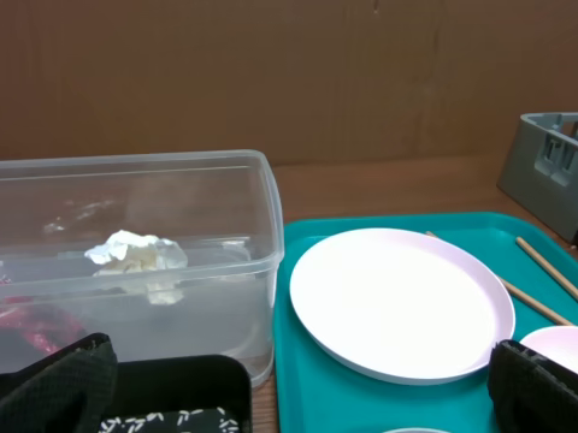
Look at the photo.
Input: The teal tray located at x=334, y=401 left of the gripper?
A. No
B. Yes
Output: A.
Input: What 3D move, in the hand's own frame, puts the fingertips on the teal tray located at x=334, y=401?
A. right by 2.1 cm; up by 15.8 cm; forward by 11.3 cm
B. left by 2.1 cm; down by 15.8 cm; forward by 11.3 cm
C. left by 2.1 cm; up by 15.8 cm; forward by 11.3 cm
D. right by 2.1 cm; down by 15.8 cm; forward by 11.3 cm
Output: D.
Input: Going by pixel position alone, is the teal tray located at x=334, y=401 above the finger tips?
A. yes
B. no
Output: B.
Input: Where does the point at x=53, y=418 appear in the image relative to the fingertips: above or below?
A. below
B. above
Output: A.
